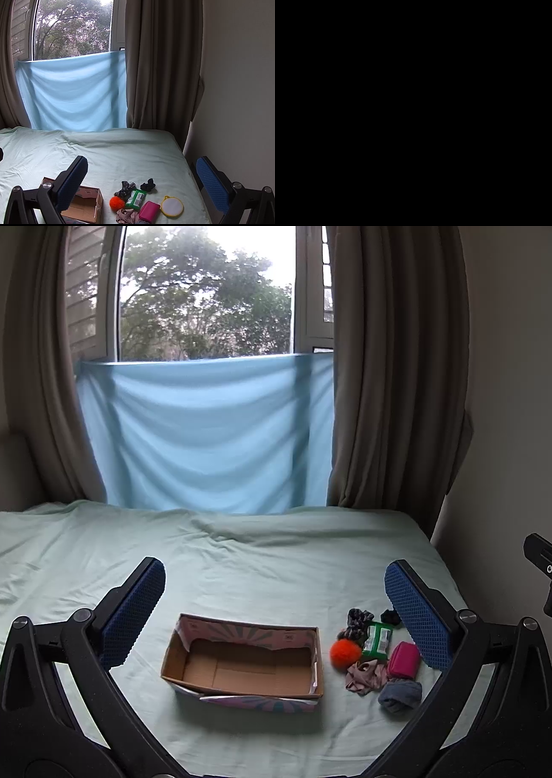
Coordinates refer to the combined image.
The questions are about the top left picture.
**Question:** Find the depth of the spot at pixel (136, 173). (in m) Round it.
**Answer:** approx. 0.66m

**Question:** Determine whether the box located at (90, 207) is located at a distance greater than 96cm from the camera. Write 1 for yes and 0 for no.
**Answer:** 0

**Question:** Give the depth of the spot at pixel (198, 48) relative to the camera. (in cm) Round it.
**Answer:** approx. 77cm

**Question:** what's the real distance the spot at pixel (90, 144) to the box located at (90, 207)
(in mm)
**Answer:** approx. 456mm

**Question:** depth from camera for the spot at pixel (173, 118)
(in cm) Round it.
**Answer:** approx. 107cm

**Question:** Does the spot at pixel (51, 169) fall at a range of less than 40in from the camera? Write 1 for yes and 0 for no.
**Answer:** 1

